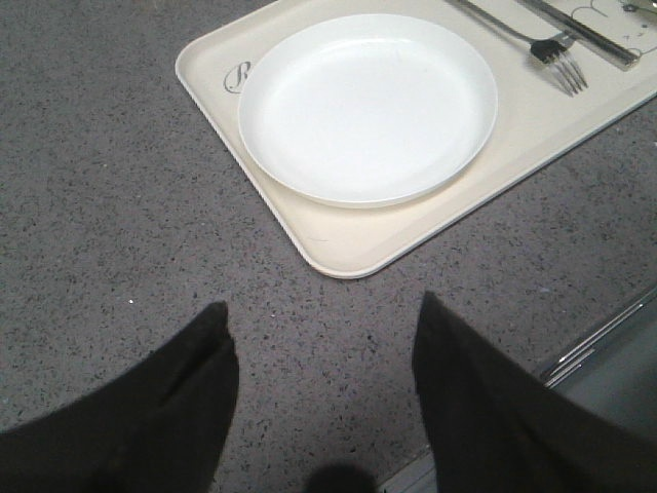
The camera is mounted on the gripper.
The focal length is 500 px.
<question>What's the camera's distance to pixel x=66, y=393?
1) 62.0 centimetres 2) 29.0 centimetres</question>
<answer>2)</answer>
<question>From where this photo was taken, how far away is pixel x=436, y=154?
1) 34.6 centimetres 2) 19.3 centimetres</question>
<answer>1)</answer>
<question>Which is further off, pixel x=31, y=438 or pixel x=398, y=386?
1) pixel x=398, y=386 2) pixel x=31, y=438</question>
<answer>1)</answer>
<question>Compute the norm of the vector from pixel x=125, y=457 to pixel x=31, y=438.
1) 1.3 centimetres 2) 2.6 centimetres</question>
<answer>1)</answer>
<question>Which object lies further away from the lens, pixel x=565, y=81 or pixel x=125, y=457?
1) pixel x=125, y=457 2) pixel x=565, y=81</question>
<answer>2)</answer>
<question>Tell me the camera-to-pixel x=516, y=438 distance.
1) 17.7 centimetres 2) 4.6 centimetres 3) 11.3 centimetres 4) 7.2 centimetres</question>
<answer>4)</answer>
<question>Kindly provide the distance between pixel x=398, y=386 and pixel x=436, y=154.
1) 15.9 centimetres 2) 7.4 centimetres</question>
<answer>1)</answer>
